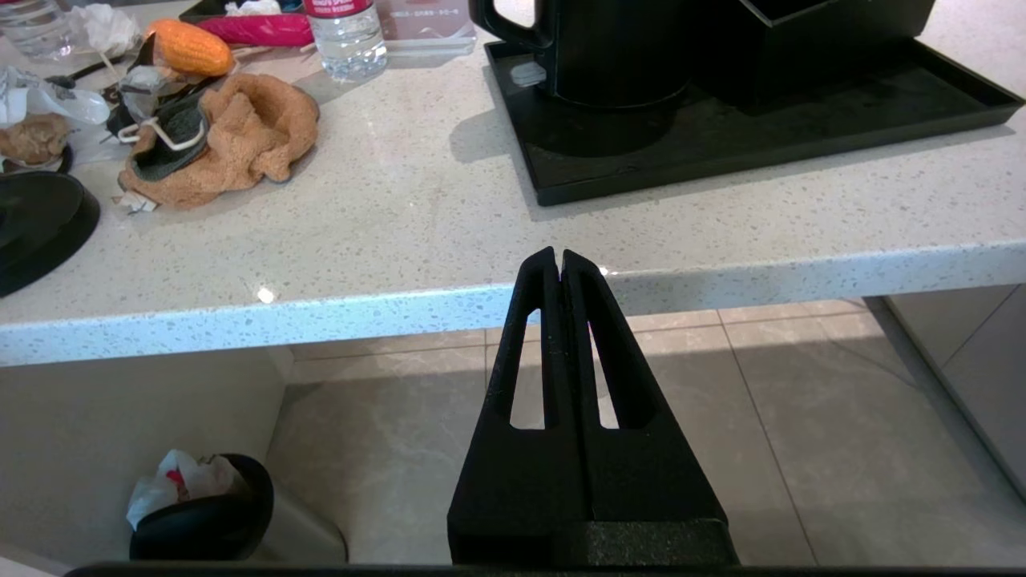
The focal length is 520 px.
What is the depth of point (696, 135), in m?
0.398
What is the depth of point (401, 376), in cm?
130.2
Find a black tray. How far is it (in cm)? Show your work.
Position in the image: (596, 153)
Edge pixels: (513, 124), (1005, 122)
Size in the image = √((1005 - 513)² + (124 - 122)²) = 492 px
Real size ≈ 36.0 cm
Distance = focal length × real size / size in the image = 520 × 36.0 / 492 = 38.0 cm
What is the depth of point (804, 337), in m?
1.244
